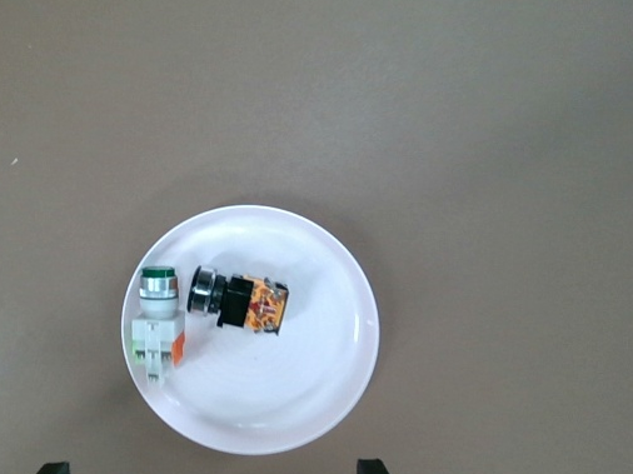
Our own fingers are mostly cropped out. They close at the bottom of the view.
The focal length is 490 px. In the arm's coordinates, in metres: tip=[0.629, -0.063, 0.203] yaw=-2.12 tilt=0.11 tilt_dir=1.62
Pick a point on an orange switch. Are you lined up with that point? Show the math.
Orange switch: at (243, 304)
Where the gripper would land: (249, 335)
Gap right in the picture: about -0.005 m
Gap up in the picture: about 0.022 m
Picture right, in the arm's axes = (cos(yaw), sin(yaw)) = (cos(-2.12), sin(-2.12)) = (-0.522, -0.853)
Picture up, in the arm's axes = (-sin(yaw), cos(yaw)) = (0.853, -0.522)
Move = gap right * picture right + gap up * picture up = -0.005 * (-0.522, -0.853) + 0.022 * (0.853, -0.522) = (0.021, -0.007) m
New position = tip + move = (0.629, -0.063) + (0.021, -0.007) = (0.650, -0.070) m
Distance to move = sqrt(0.021^2 + (-0.007)^2) = 0.022 m
Lined up (within 0.02 m)? 0.022 >= 0.02, so no
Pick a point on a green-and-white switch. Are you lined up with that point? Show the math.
Green-and-white switch: at (154, 327)
Where the gripper would land: (249, 335)
Gap right in the picture: about -0.066 m
Gap up in the picture: about 0.006 m
Picture right, in the arm's axes = (cos(yaw), sin(yaw)) = (cos(-2.12), sin(-2.12)) = (-0.522, -0.853)
Picture up, in the arm's axes = (-sin(yaw), cos(yaw)) = (0.853, -0.522)
Move = gap right * picture right + gap up * picture up = -0.066 * (-0.522, -0.853) + 0.006 * (0.853, -0.522) = (0.040, 0.053) m
New position = tip + move = (0.629, -0.063) + (0.040, 0.053) = (0.669, -0.010) m
Distance to move = sqrt(0.040^2 + 0.053^2) = 0.066 m
Lined up (within 0.02 m)? 0.066 >= 0.02, so no
